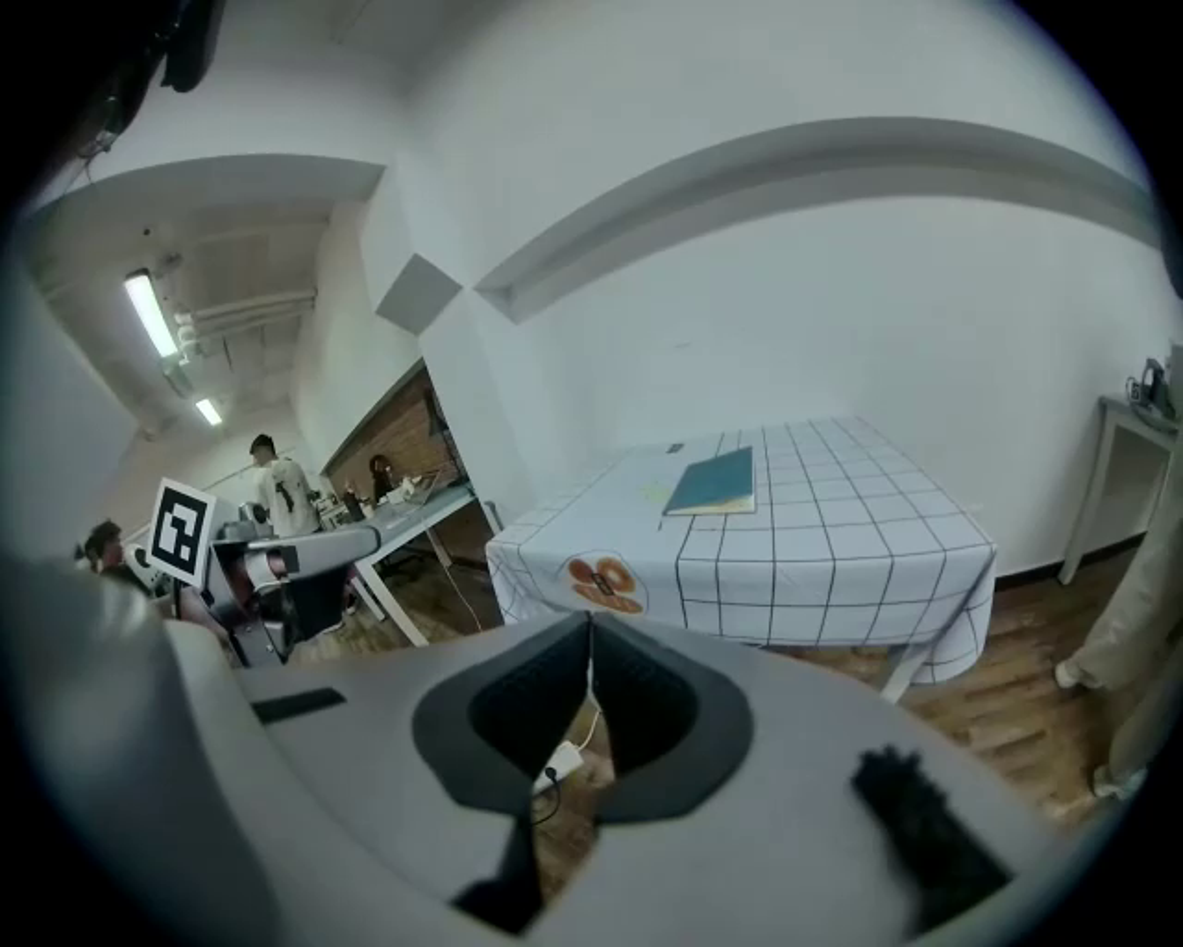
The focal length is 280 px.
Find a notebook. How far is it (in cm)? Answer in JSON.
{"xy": [714, 481], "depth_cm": 48.9}
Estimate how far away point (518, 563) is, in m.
0.52
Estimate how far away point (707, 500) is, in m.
0.44
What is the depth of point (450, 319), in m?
0.88
